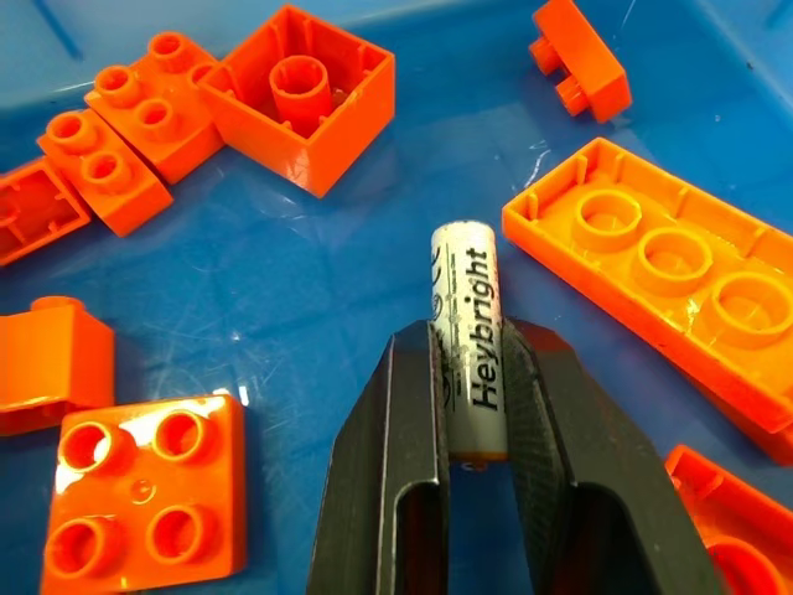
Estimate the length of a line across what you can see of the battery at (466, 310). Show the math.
Actual size ≈ 5.0 cm
Edges: (462, 220), (473, 461)
Size in pixels = √((473 − 462)² + (461 − 220)²) = 241 px
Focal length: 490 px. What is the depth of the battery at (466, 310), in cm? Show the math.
Depth = focal length × actual size ÷ size in pixels = 490 × 5.0 ÷ 241 = 10.2 cm
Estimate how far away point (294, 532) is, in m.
0.090
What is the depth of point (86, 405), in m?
0.091
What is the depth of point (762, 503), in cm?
8.4
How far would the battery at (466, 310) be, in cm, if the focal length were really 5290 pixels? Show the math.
Depth = focal length × actual size ÷ size in pixels = 5290 × 5.0 ÷ 241 = 109.8 cm
